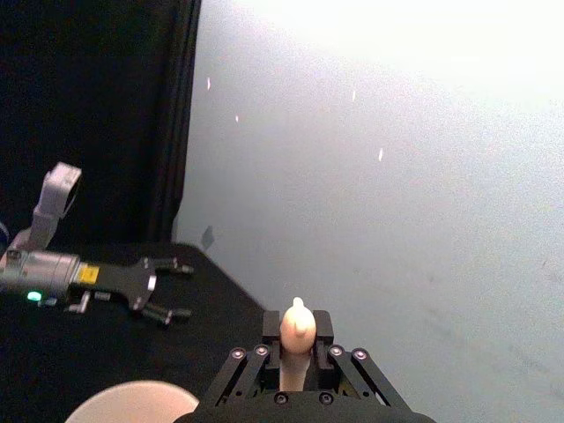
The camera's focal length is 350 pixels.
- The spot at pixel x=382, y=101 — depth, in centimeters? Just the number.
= 51.3
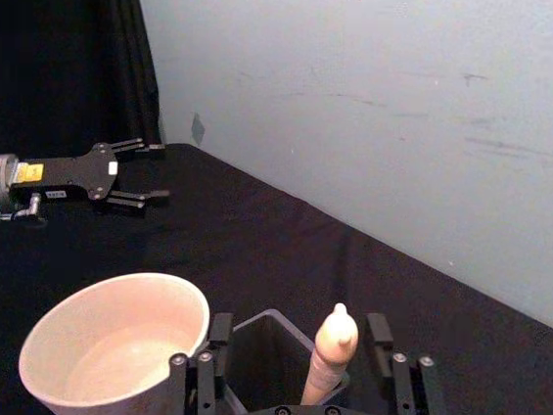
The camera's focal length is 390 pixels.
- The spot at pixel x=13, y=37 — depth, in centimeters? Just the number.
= 81.3
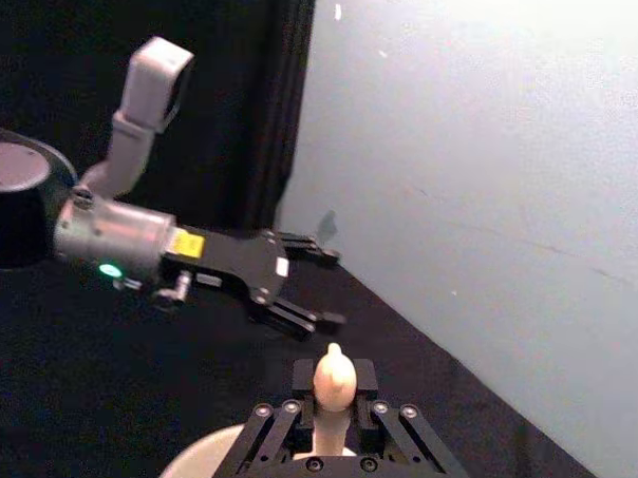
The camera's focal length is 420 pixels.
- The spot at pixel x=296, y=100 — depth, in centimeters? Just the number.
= 92.5
